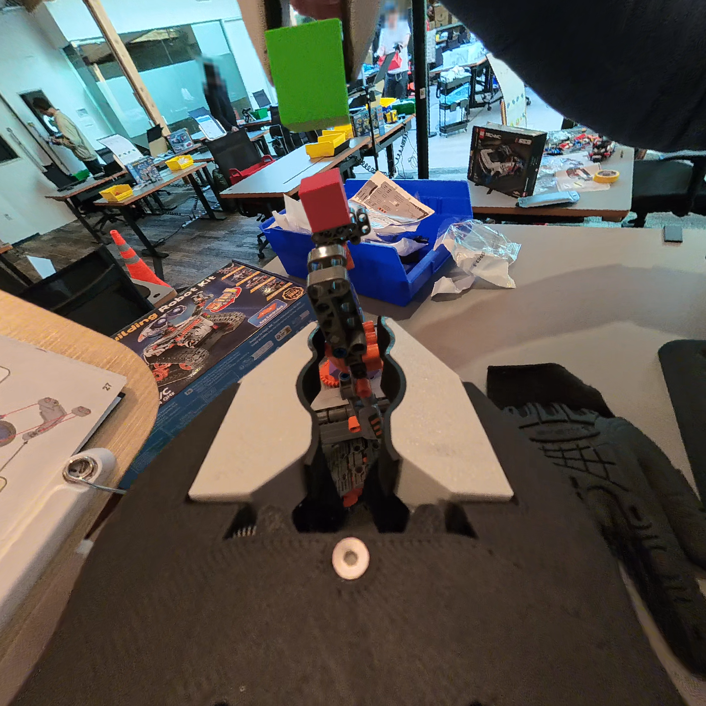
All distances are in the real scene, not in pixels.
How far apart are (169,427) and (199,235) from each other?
14.959ft

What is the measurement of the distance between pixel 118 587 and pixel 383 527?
227 mm

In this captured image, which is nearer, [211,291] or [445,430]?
[445,430]

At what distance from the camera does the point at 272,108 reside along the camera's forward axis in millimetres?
4131

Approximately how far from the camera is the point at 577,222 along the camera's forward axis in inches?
55.24

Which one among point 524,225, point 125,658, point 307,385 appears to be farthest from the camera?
point 524,225

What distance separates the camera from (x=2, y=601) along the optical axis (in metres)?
0.102

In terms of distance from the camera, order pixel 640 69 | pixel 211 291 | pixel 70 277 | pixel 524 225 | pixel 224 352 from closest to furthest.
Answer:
pixel 640 69, pixel 224 352, pixel 211 291, pixel 524 225, pixel 70 277

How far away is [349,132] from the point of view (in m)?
2.675

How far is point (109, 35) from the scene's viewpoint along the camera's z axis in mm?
4500

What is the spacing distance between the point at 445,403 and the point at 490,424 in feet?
0.041

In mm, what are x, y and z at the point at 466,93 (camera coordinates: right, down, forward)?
(1679, -3845, 4384)

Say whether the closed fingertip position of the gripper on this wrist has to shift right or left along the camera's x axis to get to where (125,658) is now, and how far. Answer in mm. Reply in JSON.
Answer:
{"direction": "left", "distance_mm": 31}

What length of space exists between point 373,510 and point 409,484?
0.200 meters

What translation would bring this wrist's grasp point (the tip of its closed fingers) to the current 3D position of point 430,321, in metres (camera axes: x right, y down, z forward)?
(0.107, -0.028, 0.256)

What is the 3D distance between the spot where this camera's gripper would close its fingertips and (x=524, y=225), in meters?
0.524

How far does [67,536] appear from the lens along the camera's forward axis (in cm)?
12.7

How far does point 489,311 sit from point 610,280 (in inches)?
6.37

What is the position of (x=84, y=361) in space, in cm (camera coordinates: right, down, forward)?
(-15.5, 0.5, 17.1)

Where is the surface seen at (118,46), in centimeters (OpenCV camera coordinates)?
(-365.4, -477.9, 462.4)

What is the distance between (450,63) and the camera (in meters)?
4.524

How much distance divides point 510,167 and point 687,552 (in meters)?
1.709

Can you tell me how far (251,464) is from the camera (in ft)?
0.225

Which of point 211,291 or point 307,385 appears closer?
point 307,385

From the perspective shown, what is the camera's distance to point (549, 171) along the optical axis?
1.512 m

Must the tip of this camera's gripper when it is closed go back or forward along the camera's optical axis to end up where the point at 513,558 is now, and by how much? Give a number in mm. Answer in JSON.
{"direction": "back", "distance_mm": 99}
